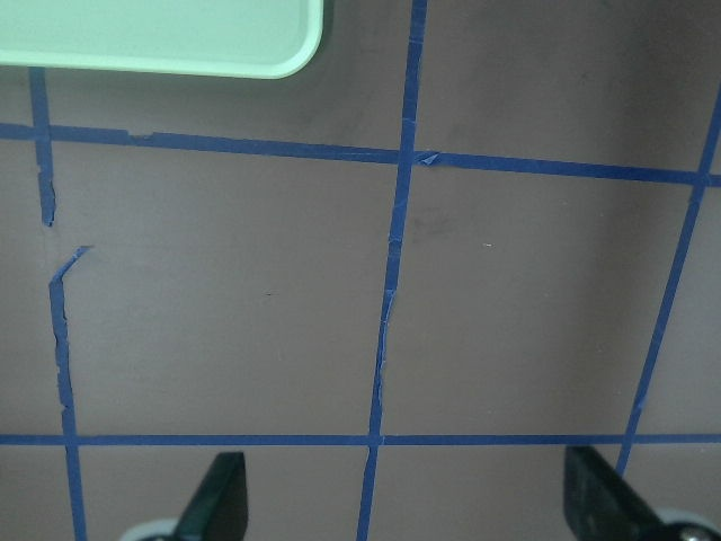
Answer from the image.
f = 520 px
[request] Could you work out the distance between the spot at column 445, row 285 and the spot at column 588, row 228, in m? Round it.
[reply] 0.12 metres
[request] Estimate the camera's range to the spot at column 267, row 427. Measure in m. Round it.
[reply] 0.43 metres
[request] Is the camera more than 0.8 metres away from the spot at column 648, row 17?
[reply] No
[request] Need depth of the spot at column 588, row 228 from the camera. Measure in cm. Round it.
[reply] 41 centimetres
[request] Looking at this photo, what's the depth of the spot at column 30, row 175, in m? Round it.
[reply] 0.35 metres
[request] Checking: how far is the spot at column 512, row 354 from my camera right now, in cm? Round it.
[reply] 44 centimetres
